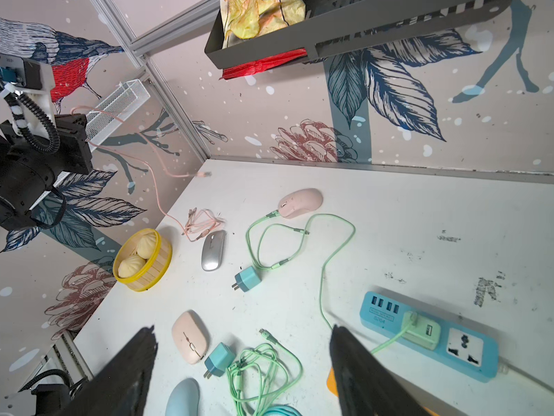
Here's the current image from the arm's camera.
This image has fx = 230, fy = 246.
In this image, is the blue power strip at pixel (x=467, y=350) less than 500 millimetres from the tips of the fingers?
yes
